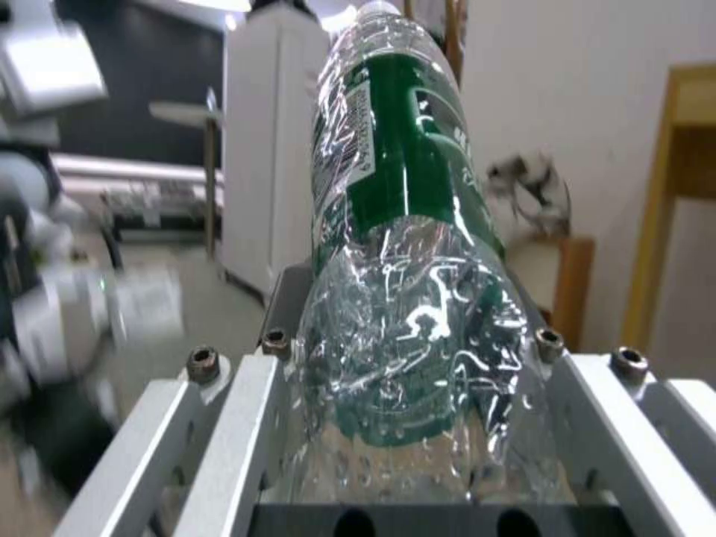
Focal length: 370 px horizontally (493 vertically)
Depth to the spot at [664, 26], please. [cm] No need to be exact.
approximately 125 cm
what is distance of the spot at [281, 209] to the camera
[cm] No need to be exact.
approximately 170 cm
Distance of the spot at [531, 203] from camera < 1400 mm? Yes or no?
yes
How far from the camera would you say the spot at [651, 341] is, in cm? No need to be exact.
approximately 129 cm
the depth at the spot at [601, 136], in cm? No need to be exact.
approximately 140 cm
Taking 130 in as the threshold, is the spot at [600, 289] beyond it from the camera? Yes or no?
no
